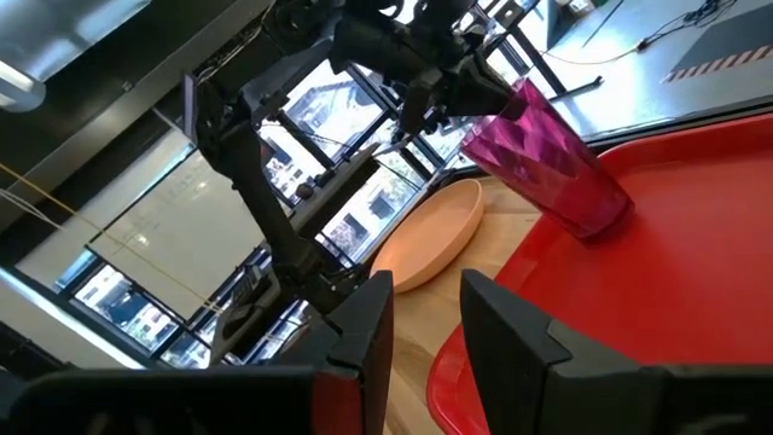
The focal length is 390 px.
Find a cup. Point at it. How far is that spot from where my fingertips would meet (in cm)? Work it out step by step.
Where the fingertips would meet: pixel (431, 284), depth ≈ 10.9 cm
Cup: pixel (529, 150), depth ≈ 33.6 cm
Ahead = object depth - fingertip depth = 33.6 - 10.9 = 22.7 cm
Right of the fingertips ≈ 10.7 cm
Down from the fingertips ≈ -7.6 cm
Total distance = √(ahead² + right² + down²) = √(22.7² + 10.7² + (-7.6)²) = 26.2 cm
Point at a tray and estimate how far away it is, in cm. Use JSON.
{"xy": [664, 291], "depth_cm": 29.3}
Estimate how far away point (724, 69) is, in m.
1.895
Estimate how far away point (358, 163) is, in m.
1.236
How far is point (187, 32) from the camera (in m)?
3.095
